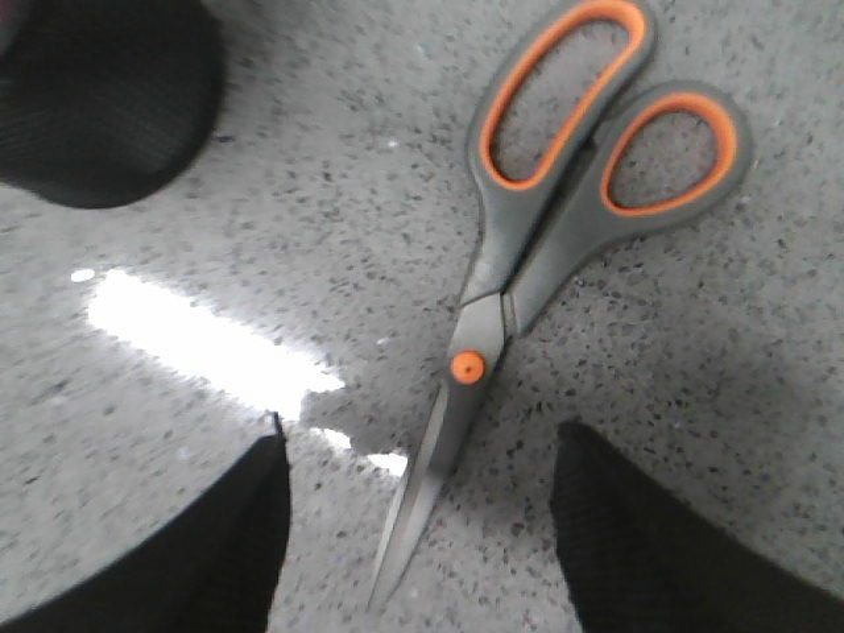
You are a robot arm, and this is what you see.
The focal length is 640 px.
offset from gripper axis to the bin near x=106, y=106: Left: 8.2 centimetres; up: 5.9 centimetres.
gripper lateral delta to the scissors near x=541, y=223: Right: 3.5 centimetres.
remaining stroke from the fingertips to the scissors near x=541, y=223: 9.2 centimetres.
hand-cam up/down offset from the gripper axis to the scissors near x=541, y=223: Up: 2.5 centimetres.
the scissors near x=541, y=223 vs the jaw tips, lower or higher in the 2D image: Higher.
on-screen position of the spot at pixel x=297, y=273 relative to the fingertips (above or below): Above.
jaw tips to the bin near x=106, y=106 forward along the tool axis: 7.7 centimetres.
